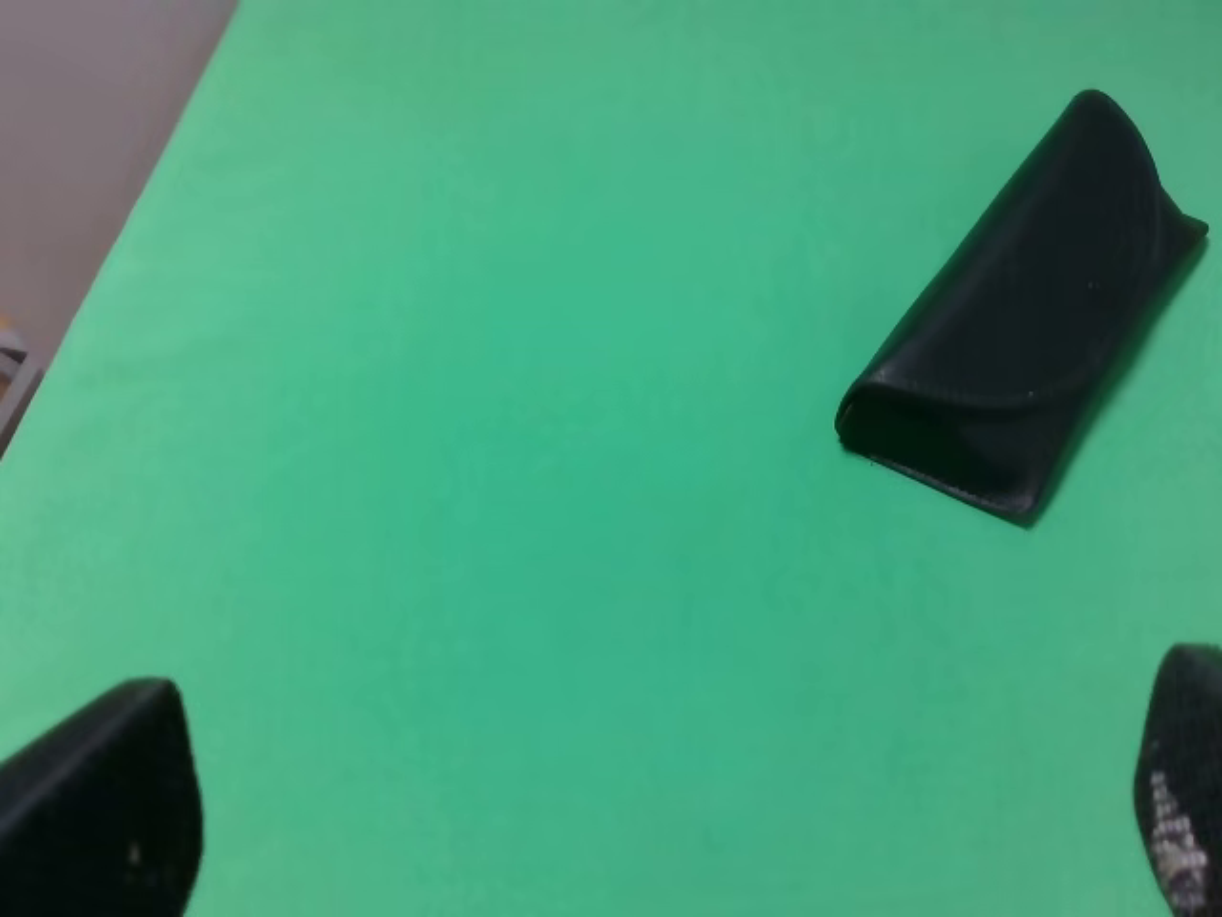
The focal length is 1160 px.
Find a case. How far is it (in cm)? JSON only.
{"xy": [1024, 318], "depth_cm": 40.9}
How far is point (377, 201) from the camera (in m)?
0.502
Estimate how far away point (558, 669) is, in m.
0.381
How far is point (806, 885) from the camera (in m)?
0.341
